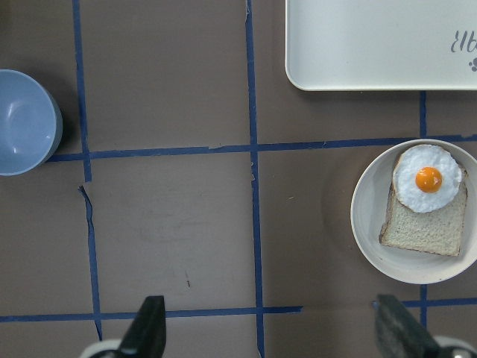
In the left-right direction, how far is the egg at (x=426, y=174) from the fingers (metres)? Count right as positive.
0.235
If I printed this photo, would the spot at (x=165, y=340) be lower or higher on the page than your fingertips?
Lower
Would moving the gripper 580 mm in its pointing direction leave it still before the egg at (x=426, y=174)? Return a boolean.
False
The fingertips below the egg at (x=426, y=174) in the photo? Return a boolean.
True
